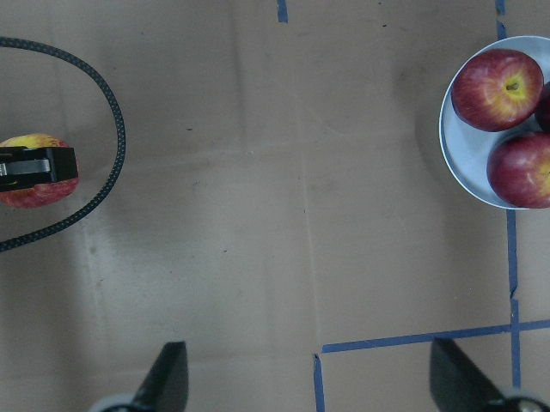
Q1. What is the Euclidean distance between the surface at (389, 358) and the surface at (493, 124)?
(A) 576 millimeters
(B) 285 millimeters
(C) 1167 millimeters
A1. B

Q2. Depth of the surface at (427, 27) from the viewer?
(A) 277 millimeters
(B) 430 millimeters
A2. B

Q3. please estimate depth for the surface at (397, 116)
(A) 202 millimeters
(B) 93 millimeters
(C) 440 millimeters
A3. C

Q4. Quick one: depth of the surface at (20, 384)?
(A) 974 millimeters
(B) 464 millimeters
A4. B

Q5. depth of the surface at (389, 358)
(A) 470 millimeters
(B) 252 millimeters
A5. A

Q6. What distance separates the surface at (20, 384) from the surface at (427, 27)?
(A) 307 millimeters
(B) 619 millimeters
A6. B

Q7. Looking at this photo, what's the depth of the surface at (493, 124)?
(A) 179 millimeters
(B) 83 millimeters
(C) 38 millimeters
(D) 386 millimeters
A7. D

Q8. how far away is the surface at (168, 184) from the camera in this shot
(A) 965 millimeters
(B) 2101 millimeters
(C) 443 millimeters
(D) 203 millimeters
A8. C

